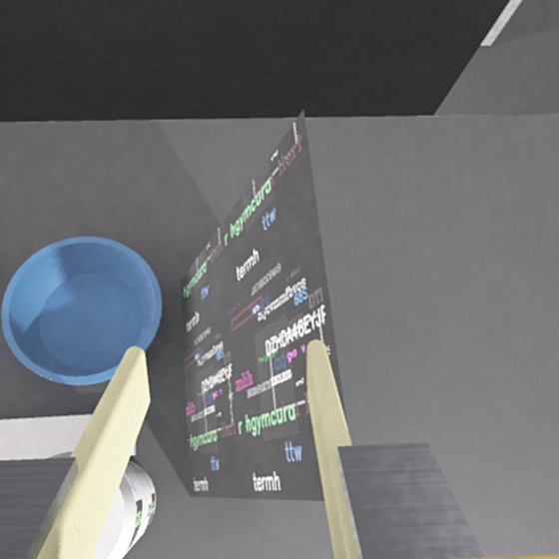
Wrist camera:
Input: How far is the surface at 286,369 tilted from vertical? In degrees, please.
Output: 15
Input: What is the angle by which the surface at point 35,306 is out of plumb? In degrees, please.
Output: 32
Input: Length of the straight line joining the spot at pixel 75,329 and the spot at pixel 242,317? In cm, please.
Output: 15.6
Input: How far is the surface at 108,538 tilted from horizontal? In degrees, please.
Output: 0
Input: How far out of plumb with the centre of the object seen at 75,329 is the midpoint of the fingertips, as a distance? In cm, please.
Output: 11.3
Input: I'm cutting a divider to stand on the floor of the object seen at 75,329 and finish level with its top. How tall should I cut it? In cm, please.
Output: 3.2
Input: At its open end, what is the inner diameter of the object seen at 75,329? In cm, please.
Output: 9.0
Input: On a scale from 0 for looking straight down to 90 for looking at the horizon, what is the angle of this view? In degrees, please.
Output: 21
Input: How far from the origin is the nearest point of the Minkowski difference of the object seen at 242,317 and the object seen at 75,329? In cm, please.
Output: 1.9
